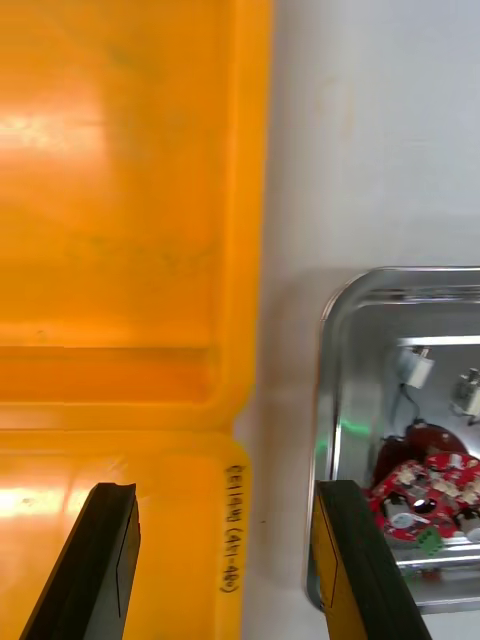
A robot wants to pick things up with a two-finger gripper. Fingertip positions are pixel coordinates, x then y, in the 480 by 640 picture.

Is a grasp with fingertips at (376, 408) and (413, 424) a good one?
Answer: No

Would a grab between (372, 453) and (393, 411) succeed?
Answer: No

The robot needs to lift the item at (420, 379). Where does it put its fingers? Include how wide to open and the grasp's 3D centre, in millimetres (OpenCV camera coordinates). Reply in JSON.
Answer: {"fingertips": [[392, 359], [431, 375]], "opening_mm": 32, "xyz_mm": [124, 39, 267]}

